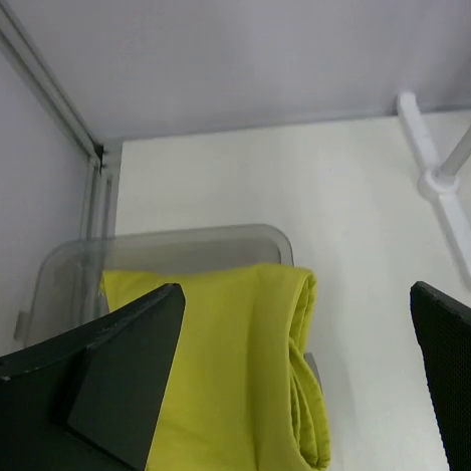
how far do the fingers have to go forward to get to the trousers at 235,372
Options: 18.7 centimeters | 9.0 centimeters | 13.0 centimeters
Answer: 9.0 centimeters
Which way is the trousers at 235,372, left or right of the gripper jaws?
Options: left | right
Answer: left
